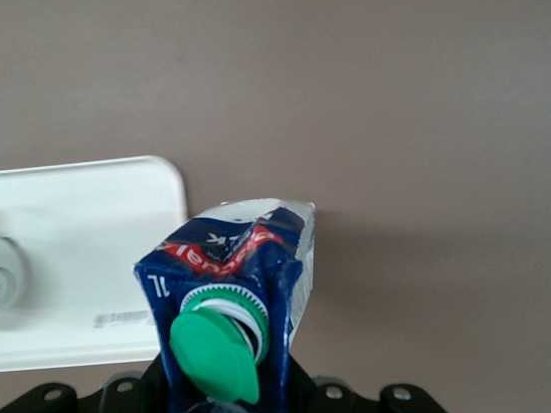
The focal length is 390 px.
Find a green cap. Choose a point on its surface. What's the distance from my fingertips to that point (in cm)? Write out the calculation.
Where the fingertips would meet: at (230, 357), depth ~ 16.4 cm
Green cap: at (211, 352), depth ~ 11.8 cm
Ahead = object depth - fingertip depth = 11.8 - 16.4 = -4.6 cm
Right of the fingertips ~ -0.3 cm
Down from the fingertips ~ -1.8 cm
Total distance = sqrt(ahead**2 + right**2 + down**2) = sqrt((-4.6)**2 + (-0.3)**2 + (-1.8)**2) = 4.9 cm
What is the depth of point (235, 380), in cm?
11.6
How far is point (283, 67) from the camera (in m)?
0.391
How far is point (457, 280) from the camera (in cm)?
42.4
